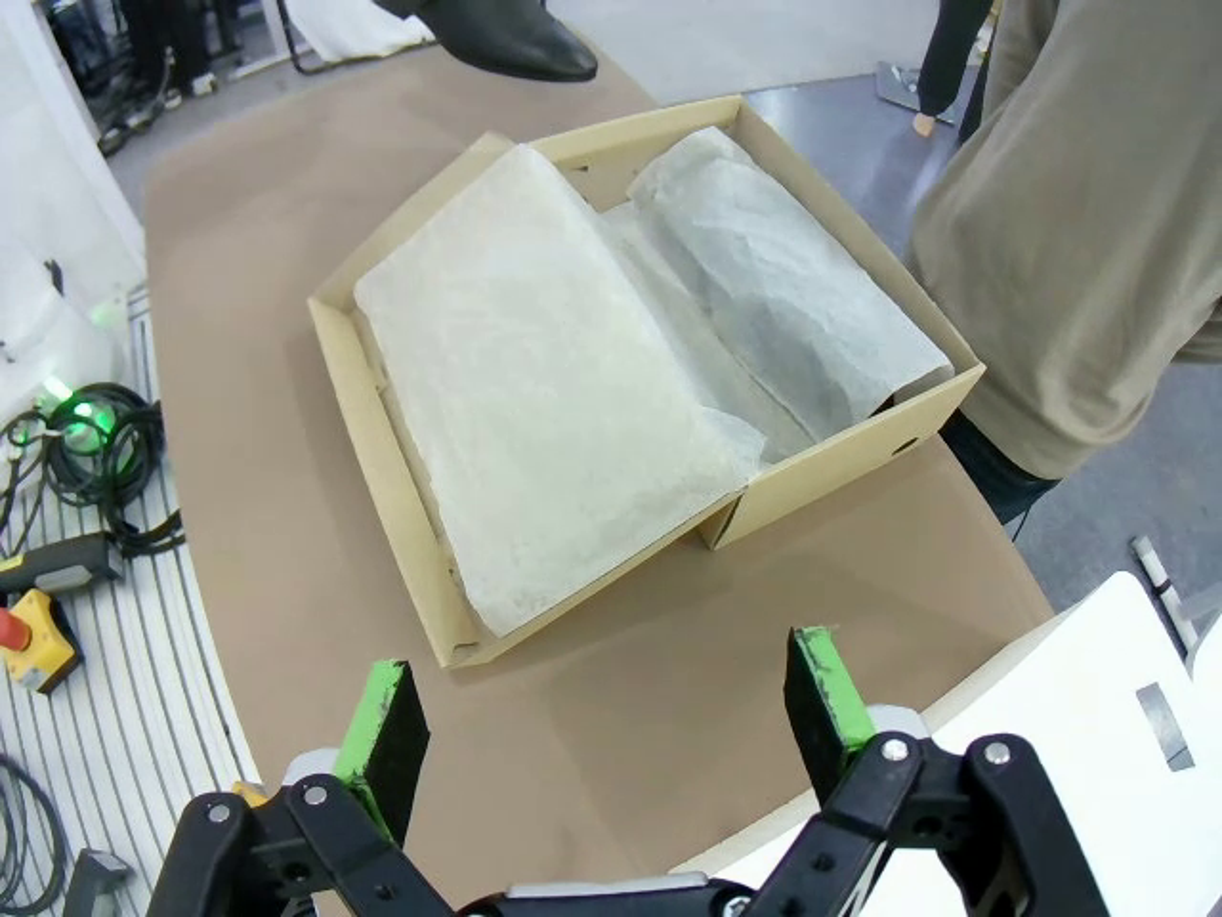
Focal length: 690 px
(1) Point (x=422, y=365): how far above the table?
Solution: 3.3 cm
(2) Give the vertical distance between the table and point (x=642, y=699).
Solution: 0.0 cm
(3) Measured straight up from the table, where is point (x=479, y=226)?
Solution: 9.2 cm
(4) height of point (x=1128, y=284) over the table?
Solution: 16.2 cm
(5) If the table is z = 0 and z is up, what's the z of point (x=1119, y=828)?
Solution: 8.3 cm
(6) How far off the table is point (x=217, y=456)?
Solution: 0.0 cm
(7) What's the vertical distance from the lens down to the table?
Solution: 46.9 cm
